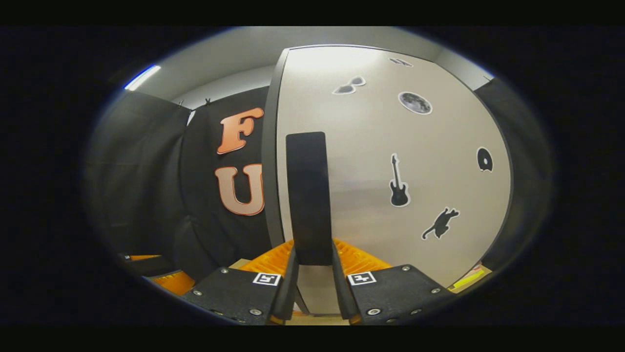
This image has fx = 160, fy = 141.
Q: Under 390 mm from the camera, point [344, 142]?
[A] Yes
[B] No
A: [A]
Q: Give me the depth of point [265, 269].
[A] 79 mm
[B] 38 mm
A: [A]
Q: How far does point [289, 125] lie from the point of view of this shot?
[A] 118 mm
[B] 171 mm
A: [B]
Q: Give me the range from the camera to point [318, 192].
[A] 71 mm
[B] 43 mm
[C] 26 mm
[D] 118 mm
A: [D]
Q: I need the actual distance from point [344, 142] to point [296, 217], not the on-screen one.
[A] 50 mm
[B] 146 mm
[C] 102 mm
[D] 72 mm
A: [C]
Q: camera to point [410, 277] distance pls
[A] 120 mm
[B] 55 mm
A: [B]
